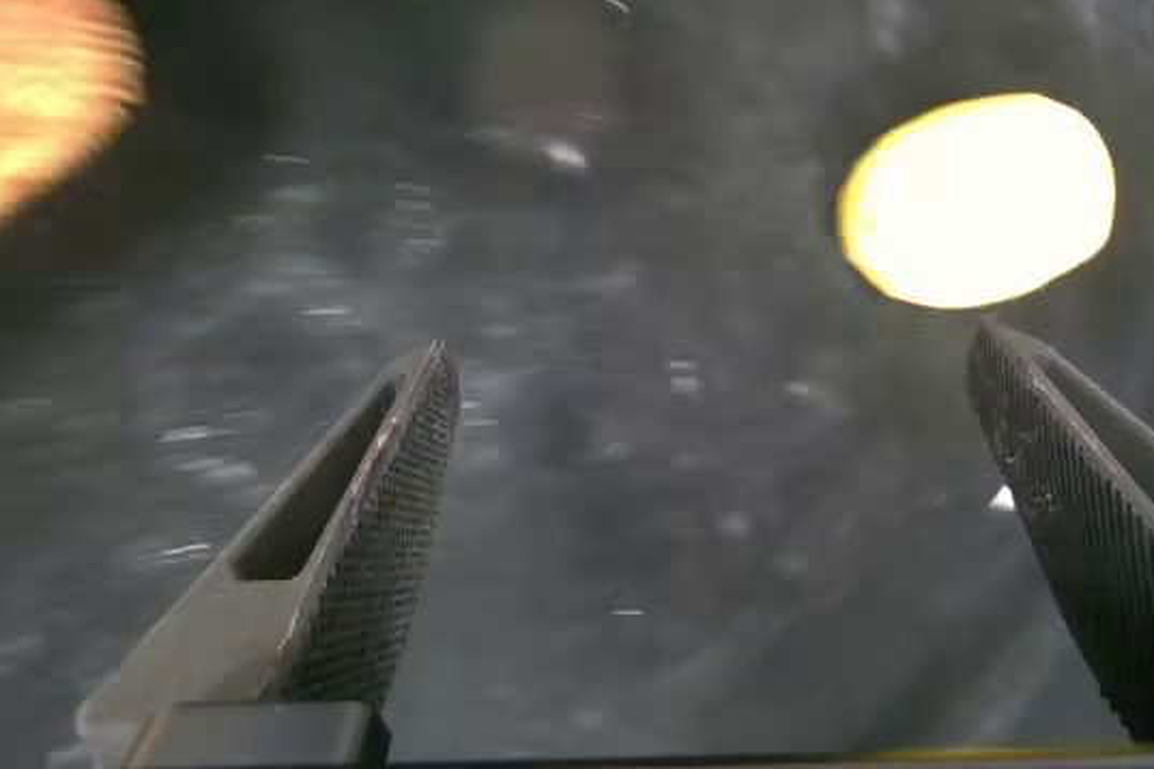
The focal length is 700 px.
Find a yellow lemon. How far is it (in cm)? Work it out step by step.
Pixel: (978, 192)
Edge pixels: (841, 236), (1112, 168)
Size in the image = sqrt((1112 - 841)^2 + (236 - 168)^2) = 279 px
Real size: about 8.2 cm
Distance from the camera = focal length * real size / size in the image = 700 * 8.2 / 279 = 20.6 cm
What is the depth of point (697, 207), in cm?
21.3
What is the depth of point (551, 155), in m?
0.20
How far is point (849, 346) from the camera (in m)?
0.24
